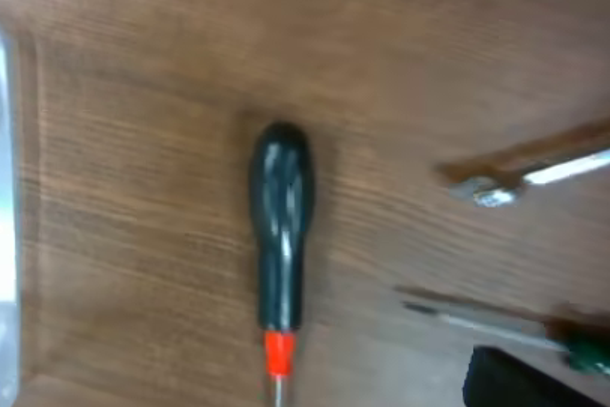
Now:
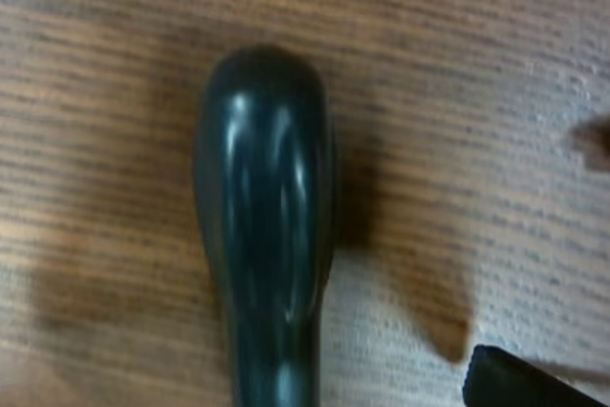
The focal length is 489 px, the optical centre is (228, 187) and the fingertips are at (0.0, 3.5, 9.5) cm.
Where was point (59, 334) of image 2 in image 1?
[158, 265]
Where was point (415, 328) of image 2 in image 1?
[354, 267]
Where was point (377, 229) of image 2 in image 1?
[333, 211]
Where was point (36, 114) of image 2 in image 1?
[165, 144]
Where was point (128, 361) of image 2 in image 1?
[196, 283]
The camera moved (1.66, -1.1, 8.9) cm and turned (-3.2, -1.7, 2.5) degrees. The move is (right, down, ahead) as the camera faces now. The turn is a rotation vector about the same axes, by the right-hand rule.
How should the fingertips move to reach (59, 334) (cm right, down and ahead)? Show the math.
Match in image 1: (158, 265)
Lens distortion: small
Corrected for the turn = (158, 265) rotated by (3.2, 1.7, -2.5) degrees = (176, 240)
Disparity in x = 176 - 59 = 117 px
Pixels from centre = 176 - 228 = -52 px
Depth = (focal length · move right - pixels from centre · move ahead) / disparity = (489 · 1.66 - (-52) · 8.9) / 117 = (811.74 - (-462.8)) / 117 = 1274.54 / 117 = 10.9 cm
Right of the camera = (x - centre x) · depth / focal length = (59 - 228) · 10.9 / 489 = -3.8 cm
Down from the camera = (y - centre y) · depth / focal length = (334 - 187) · 10.9 / 489 = 3.3 cm
From the fingertips = (right, down, depth) - fingertips = (-3.8, 3.3, 10.9) - (0.0, 3.5, 9.5) = (-3.8, -0.2, 1.4) cm
If I closed now, would that point be between the fingertips? maybe
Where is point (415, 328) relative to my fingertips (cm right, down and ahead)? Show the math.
Match in image 1: (354, 267)
Lens distortion: small
Corrected for the turn = (354, 267) rotated by (3.2, 1.7, -2.5) degrees = (371, 234)
Disparity in y = 234 - 328 = -94 px
Pixels from centre = 234 - 187 = 47 px
Depth = (focal length · move down - pixels from centre · move ahead) / disparity = (489 · (-1.1) - 47 · 8.9) / (-94) = (-537.9 - 418.3) / (-94) = -956.2 / (-94) = 10.2 cm
Right of the camera = (x - centre x) · depth / focal length = (415 - 228) · 10.2 / 489 = 3.9 cm
Down from the camera = (y - centre y) · depth / focal length = (328 - 187) · 10.2 / 489 = 2.9 cm
From the fingertips = (right, down, depth) - fingertips = (3.9, 2.9, 10.2) - (0.0, 3.5, 9.5) = (3.9, -0.6, 0.7) cm
If I closed now, would that point be between the fingertips? maybe
